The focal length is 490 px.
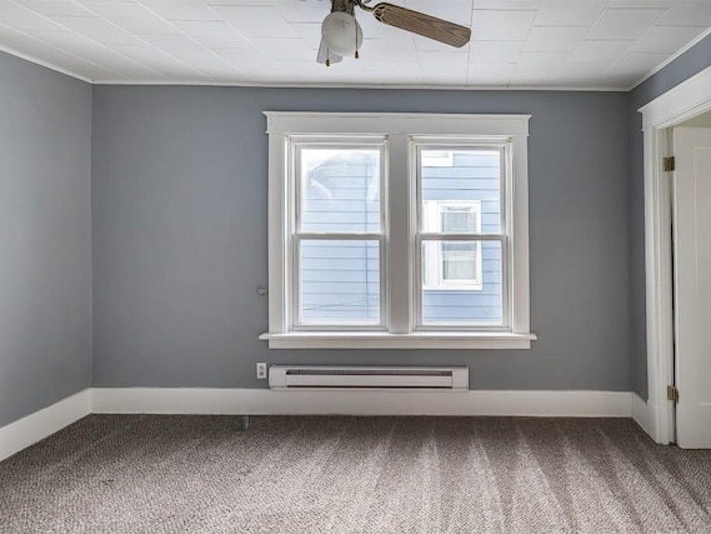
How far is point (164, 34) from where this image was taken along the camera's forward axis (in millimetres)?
2686

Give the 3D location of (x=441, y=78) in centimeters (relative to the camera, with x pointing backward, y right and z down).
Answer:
(-339, 60, -131)

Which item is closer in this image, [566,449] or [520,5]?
[520,5]

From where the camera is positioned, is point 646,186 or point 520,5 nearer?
point 520,5

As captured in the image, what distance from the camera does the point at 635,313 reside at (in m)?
3.52

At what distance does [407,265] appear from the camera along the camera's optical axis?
3607mm

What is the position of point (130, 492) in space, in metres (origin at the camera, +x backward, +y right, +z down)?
(-2.50, -1.17, 1.16)

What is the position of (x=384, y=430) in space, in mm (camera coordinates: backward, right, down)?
(-3337, 195, 1117)

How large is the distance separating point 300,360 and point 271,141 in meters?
1.63

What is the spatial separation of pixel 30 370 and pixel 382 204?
8.57 ft

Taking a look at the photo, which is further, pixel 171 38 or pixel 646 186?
pixel 646 186

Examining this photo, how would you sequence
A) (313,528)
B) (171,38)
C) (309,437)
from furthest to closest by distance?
(309,437), (171,38), (313,528)

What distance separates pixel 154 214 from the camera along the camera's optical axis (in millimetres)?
3583

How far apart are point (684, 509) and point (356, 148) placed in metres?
2.89

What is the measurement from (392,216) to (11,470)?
2832 millimetres

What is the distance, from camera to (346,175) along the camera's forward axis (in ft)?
12.1

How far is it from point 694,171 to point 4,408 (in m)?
4.43

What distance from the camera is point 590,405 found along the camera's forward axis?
11.8ft

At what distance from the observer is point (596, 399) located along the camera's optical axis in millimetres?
3588

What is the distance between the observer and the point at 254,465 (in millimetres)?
2818

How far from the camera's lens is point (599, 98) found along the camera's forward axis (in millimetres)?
3571

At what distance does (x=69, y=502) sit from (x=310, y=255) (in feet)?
6.92

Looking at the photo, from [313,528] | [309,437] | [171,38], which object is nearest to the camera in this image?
[313,528]
